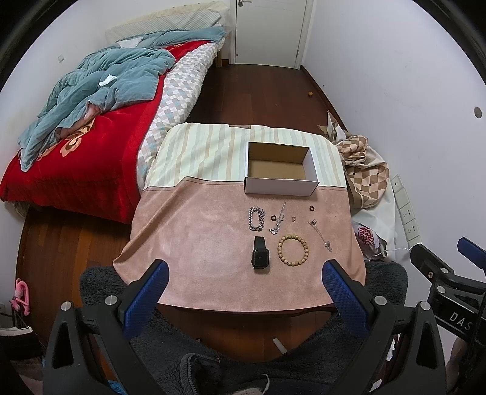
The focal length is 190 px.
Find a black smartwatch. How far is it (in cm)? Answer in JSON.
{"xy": [260, 258], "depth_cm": 36.5}
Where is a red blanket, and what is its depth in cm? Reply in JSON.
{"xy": [87, 174], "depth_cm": 47.3}
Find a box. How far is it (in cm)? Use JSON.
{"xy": [277, 169], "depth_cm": 52.6}
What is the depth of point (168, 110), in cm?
62.9
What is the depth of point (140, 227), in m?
0.42
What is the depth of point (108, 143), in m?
0.48
